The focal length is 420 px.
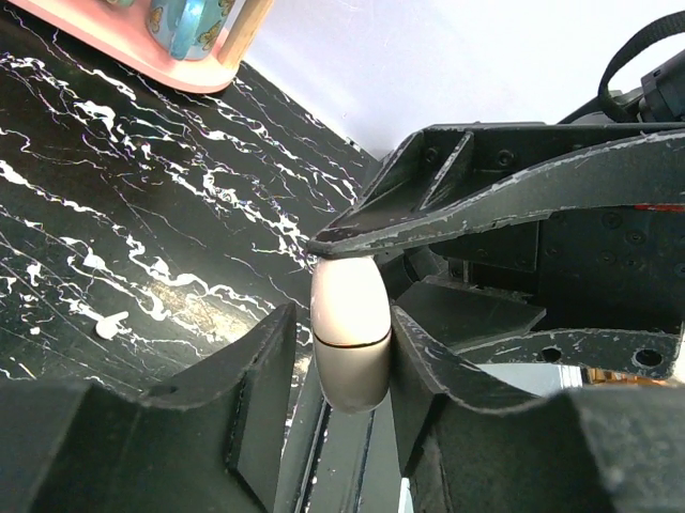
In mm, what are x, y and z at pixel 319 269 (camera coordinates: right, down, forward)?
(-8, 3, 128)

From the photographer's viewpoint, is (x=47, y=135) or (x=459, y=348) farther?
(x=47, y=135)

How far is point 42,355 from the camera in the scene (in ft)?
1.13

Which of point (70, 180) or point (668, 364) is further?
point (70, 180)

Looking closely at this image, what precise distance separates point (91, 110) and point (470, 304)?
48.7 centimetres

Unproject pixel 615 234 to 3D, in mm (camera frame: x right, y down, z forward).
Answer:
(97, -9, 148)

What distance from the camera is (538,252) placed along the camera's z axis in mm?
168

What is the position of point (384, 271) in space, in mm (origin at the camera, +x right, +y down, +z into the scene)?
(59, 17, 603)

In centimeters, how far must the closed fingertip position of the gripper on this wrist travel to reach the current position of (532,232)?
8.5

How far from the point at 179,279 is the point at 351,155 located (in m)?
0.40

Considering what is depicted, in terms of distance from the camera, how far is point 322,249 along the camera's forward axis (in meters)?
0.13

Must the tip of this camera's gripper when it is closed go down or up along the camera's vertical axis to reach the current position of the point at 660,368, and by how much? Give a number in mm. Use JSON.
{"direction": "down", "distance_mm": 19}

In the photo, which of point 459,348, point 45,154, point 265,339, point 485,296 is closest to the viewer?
point 265,339

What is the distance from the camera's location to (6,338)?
0.34 metres

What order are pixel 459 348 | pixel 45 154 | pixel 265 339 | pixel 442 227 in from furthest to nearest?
1. pixel 45 154
2. pixel 459 348
3. pixel 442 227
4. pixel 265 339

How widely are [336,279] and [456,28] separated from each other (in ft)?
2.15

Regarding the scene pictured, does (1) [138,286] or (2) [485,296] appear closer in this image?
(2) [485,296]

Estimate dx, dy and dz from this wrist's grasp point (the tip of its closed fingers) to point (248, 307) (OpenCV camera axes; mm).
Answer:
(-108, 35, 334)

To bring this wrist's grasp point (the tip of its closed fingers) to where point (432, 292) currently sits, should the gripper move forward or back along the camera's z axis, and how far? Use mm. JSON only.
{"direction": "forward", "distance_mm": 38}

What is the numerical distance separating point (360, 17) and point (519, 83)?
0.937ft

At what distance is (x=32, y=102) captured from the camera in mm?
432

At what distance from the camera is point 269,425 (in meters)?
0.10

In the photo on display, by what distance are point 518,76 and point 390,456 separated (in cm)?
61.8

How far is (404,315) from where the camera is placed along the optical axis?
13.0cm

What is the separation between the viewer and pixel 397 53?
0.68 metres

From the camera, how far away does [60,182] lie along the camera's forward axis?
0.41 meters

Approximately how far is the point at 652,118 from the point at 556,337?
118 mm
